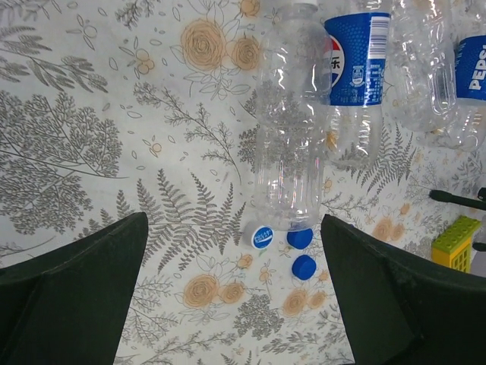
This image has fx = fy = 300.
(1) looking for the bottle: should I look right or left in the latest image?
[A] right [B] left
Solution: [A]
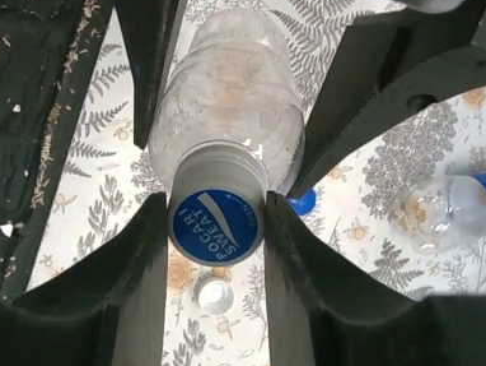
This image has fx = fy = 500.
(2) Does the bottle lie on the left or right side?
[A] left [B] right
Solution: [B]
